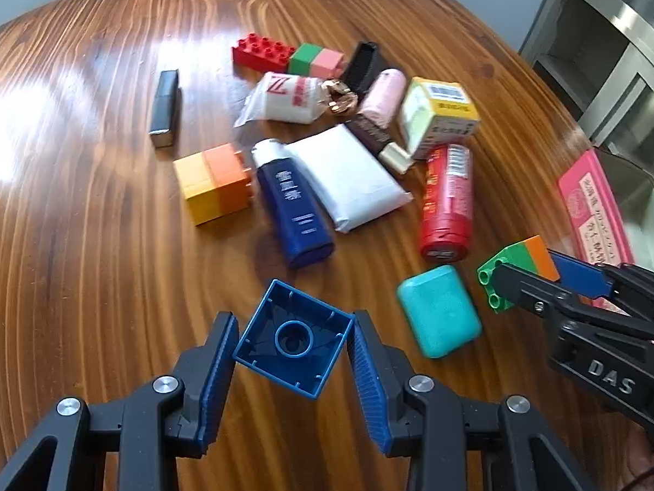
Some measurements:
Tell me how wide the hollow blue brick is. [centimetres] The hollow blue brick: about 3.3 centimetres.
Of the wooden table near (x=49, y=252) and the hollow blue brick, which lies nearer to the camera? The hollow blue brick.
Range to the teal case in centimetres? 17.8 centimetres.
